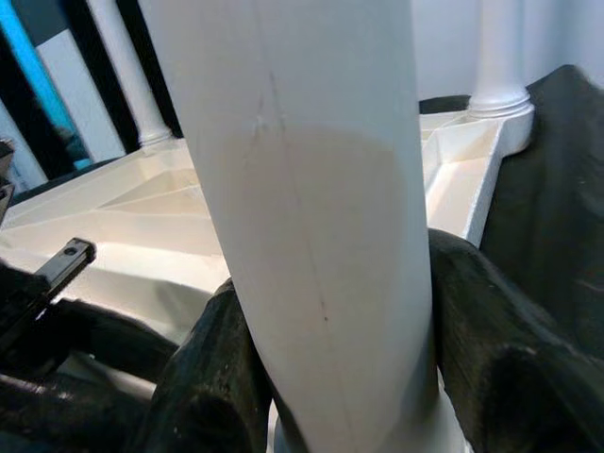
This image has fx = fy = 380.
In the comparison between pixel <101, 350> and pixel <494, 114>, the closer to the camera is pixel <101, 350>.
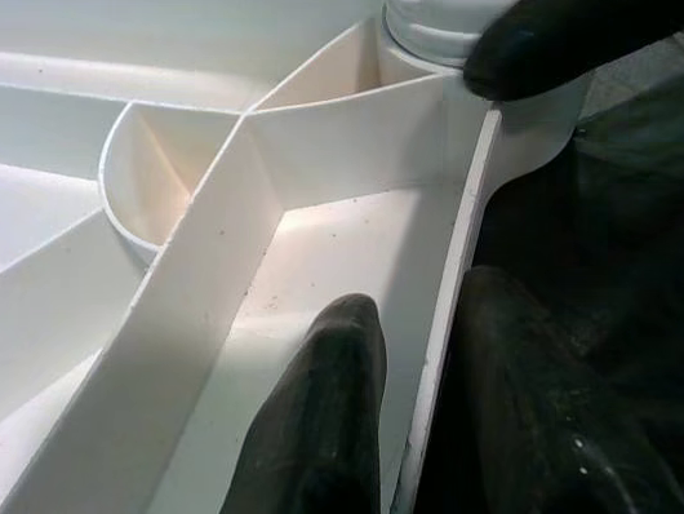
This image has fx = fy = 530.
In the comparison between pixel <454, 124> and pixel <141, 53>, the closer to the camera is pixel <454, 124>.
